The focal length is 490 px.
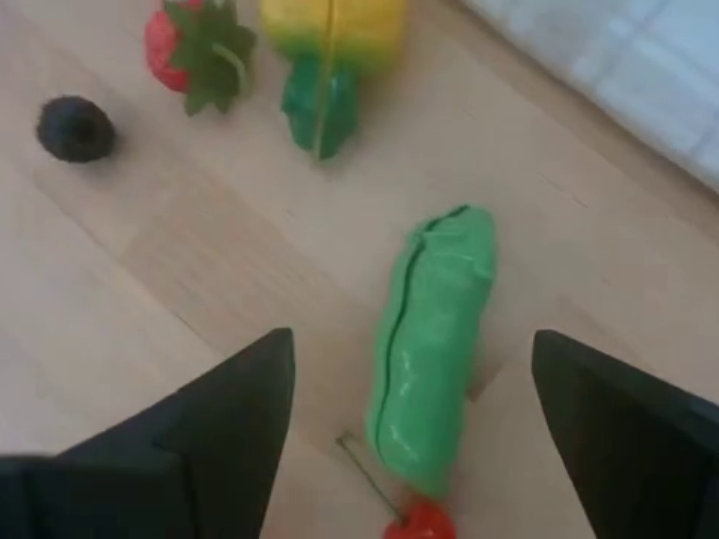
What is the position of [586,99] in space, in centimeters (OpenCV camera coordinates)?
(8.0, -6.0, 16.5)

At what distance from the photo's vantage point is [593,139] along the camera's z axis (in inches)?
6.43

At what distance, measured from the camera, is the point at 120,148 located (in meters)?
0.190

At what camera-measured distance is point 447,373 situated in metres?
0.139

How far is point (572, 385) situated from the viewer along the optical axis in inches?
3.66

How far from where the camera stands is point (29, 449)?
0.606 feet

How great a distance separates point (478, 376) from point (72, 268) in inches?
6.15

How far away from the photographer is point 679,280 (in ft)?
0.508

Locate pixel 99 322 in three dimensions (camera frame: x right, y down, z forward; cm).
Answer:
(-9.7, 2.0, 18.5)

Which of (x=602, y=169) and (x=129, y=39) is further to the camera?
(x=129, y=39)

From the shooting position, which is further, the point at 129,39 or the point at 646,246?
the point at 129,39

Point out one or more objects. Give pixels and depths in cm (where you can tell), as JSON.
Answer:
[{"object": "green cucumber", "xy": [429, 360], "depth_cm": 13.9}, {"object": "cherry", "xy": [417, 520]}]

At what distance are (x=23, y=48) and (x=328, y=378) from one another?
18.1 cm

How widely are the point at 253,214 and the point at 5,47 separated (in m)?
0.128

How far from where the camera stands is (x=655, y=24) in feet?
0.522

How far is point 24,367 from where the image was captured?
0.616 ft

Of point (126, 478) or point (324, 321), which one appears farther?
point (324, 321)

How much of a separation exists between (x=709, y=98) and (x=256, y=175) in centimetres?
15.6
